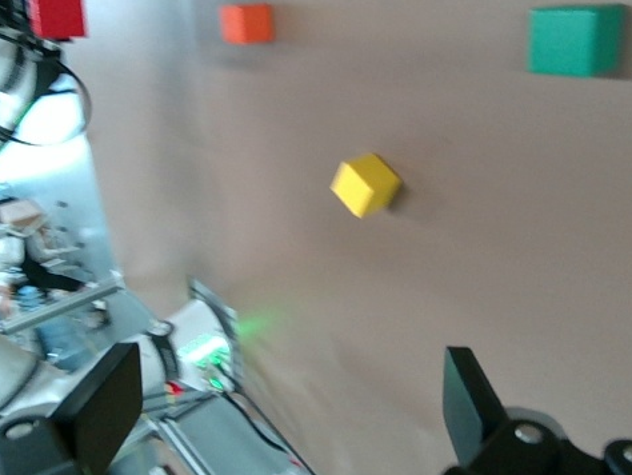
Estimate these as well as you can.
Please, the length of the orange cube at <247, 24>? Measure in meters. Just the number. 0.071
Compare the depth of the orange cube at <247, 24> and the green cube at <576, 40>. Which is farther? orange cube
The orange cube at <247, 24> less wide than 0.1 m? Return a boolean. True
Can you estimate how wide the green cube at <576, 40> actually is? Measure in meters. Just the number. 0.067
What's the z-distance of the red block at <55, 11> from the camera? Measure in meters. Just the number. 0.583
